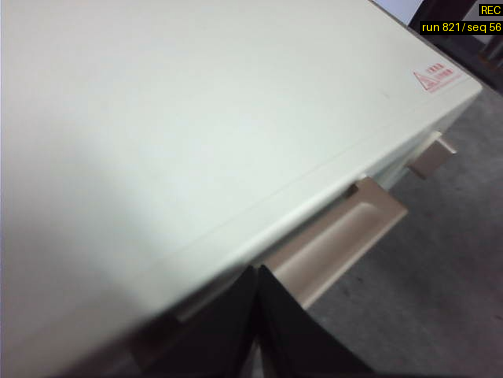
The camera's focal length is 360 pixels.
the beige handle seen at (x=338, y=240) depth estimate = 6 inches.
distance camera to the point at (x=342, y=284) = 15 inches.
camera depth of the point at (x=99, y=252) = 4 inches.
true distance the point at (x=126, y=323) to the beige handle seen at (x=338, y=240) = 4 inches.
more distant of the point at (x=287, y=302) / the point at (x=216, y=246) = The point at (x=216, y=246).
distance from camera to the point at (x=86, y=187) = 5 inches.
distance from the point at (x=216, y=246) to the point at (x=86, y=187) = 2 inches.
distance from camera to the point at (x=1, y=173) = 5 inches.
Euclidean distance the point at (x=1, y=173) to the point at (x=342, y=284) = 13 inches.
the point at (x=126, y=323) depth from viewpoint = 4 inches.
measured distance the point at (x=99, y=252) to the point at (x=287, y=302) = 2 inches.
